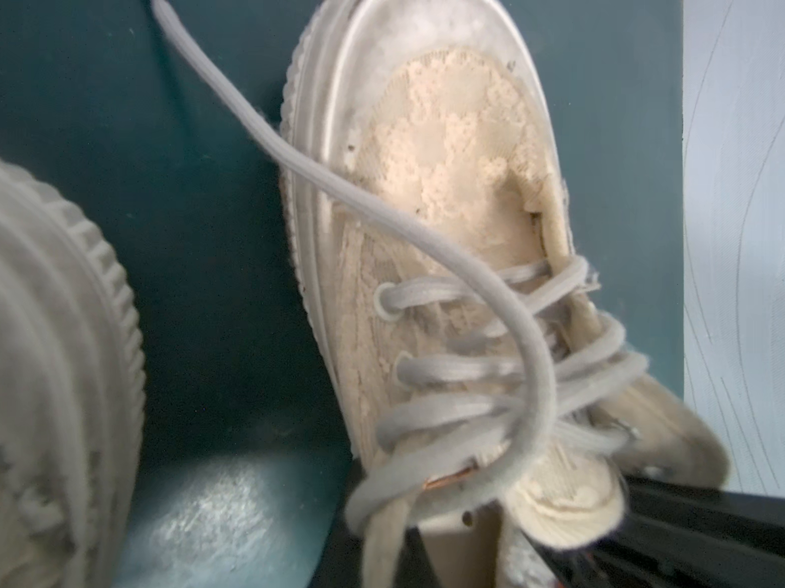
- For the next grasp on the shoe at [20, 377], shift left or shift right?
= left
